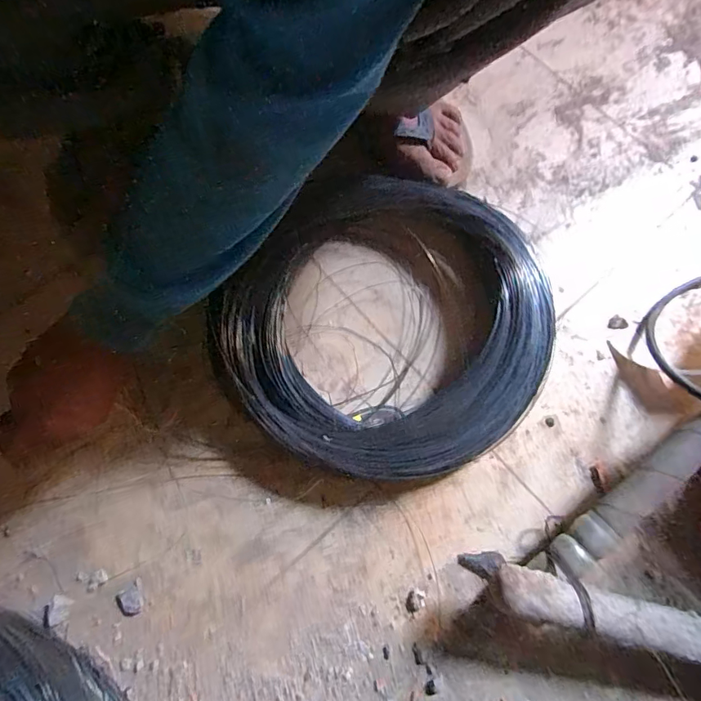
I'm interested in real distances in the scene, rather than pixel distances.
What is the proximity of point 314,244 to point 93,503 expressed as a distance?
1.112 ft

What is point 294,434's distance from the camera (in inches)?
17.01

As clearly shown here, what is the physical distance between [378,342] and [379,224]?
13.6 centimetres

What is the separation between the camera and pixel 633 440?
1.543 feet

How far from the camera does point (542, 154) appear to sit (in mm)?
567

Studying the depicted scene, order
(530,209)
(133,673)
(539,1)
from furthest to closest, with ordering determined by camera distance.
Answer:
(530,209) → (133,673) → (539,1)

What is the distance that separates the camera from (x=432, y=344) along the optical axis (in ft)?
1.644

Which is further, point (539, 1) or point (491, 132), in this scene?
point (491, 132)

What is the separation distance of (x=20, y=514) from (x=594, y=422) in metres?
0.556

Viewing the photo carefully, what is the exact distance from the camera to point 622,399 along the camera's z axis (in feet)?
1.589

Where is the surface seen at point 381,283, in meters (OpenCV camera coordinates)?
(0.033, -0.072, 0.521)

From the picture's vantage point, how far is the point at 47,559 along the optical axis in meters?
0.438

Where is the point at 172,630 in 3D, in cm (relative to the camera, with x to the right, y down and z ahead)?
(-15.5, 24.4, 42.2)

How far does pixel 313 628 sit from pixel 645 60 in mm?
748

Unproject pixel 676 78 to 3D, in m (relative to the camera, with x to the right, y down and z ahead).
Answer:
(0.404, -0.338, 0.600)

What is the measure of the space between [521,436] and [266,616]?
0.949 feet

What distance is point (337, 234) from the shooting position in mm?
536

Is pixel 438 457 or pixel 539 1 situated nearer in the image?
pixel 539 1

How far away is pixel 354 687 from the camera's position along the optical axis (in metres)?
0.409

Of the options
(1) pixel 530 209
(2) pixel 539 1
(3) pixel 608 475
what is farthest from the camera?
(1) pixel 530 209

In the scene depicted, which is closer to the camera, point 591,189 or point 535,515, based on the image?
point 535,515

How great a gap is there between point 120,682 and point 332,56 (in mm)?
497

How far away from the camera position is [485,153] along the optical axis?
0.571 m
